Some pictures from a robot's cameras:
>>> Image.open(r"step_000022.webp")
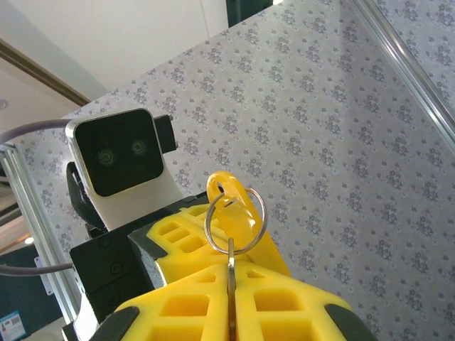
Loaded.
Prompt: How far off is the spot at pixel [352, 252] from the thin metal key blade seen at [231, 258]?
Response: Best guess: 677 mm.

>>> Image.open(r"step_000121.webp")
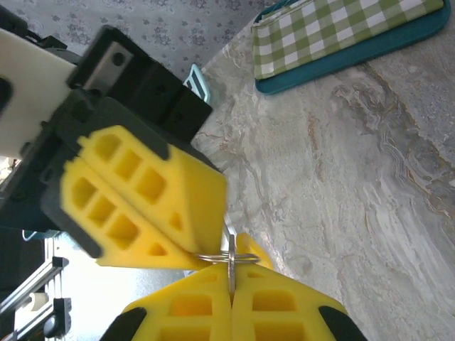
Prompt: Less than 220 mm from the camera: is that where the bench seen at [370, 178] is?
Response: no

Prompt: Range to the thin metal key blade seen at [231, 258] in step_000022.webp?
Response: About 81 mm from the camera.

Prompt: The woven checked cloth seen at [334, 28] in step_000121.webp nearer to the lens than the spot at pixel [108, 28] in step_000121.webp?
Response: no

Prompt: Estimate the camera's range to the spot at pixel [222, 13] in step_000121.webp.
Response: About 653 mm from the camera.

